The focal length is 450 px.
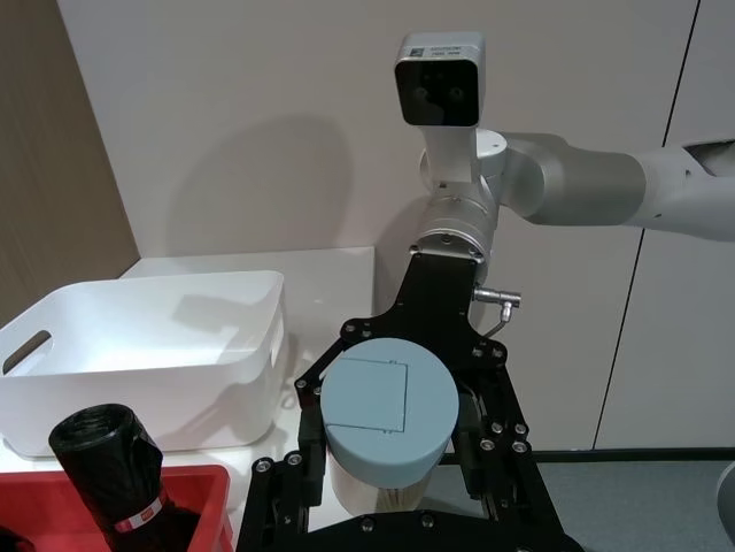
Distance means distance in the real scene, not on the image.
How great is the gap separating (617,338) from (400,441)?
1025 mm

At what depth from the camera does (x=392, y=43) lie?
0.736m

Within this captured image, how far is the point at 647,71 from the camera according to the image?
756 mm

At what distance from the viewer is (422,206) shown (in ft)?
2.840

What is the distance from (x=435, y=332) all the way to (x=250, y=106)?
675 millimetres

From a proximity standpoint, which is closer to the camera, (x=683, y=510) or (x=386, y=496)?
(x=386, y=496)

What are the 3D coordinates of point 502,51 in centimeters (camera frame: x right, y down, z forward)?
(21.8, -36.1, 74.2)

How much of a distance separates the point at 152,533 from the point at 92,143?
2.320ft

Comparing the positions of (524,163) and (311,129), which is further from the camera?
(311,129)

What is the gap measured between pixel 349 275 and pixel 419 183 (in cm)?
21.6

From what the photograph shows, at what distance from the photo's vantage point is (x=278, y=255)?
894mm

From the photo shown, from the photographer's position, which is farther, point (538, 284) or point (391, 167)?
point (538, 284)

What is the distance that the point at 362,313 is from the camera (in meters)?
0.703

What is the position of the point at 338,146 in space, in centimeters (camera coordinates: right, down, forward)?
(-5.7, -22.2, 81.4)

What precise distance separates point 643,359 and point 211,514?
1047mm

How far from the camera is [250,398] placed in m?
0.444

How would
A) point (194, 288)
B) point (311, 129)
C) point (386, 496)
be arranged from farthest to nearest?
point (311, 129), point (194, 288), point (386, 496)

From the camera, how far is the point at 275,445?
18.68 inches

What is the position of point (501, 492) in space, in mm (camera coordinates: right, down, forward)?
(42, 72, 145)

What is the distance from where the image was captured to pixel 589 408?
1.114 meters

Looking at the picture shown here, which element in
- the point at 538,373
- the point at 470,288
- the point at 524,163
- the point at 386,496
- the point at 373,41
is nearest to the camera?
the point at 386,496

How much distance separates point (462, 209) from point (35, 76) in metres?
0.702

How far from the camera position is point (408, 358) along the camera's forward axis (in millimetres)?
174
